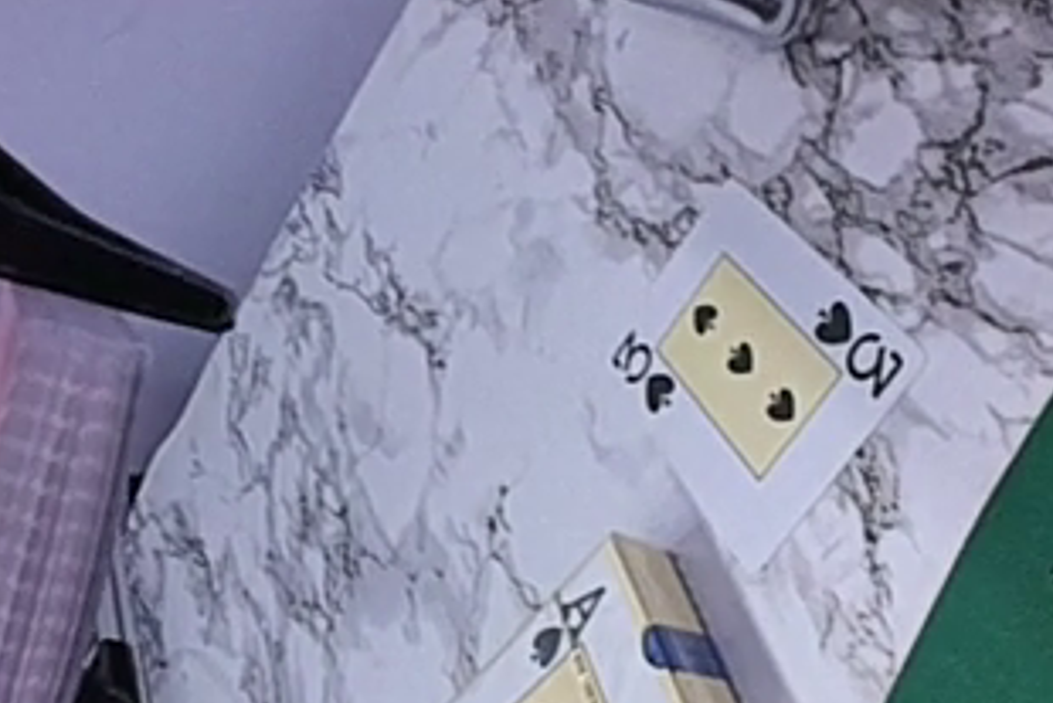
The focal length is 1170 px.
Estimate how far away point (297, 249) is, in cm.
51.8
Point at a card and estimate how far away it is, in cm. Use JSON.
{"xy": [759, 358], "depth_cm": 26.9}
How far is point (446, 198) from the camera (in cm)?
41.5
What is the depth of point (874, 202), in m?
0.25
